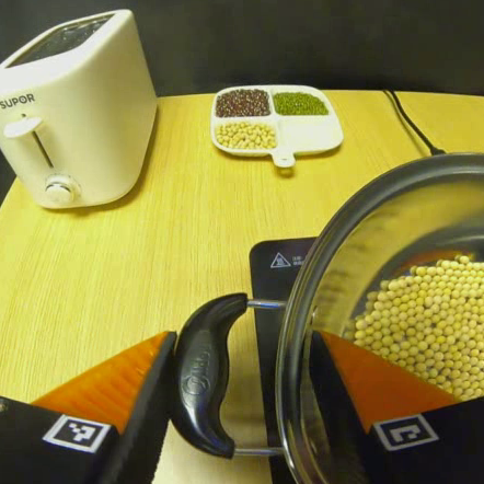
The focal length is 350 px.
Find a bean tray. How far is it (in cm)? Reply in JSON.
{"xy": [275, 118], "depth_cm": 40.5}
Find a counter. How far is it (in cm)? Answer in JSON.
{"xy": [89, 272], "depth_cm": 27.5}
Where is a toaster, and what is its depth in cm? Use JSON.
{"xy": [73, 113], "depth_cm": 23.1}
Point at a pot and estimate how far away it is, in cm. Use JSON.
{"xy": [474, 325], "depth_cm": 16.7}
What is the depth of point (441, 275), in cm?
19.4
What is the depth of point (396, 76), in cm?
45.7
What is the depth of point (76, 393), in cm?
8.7
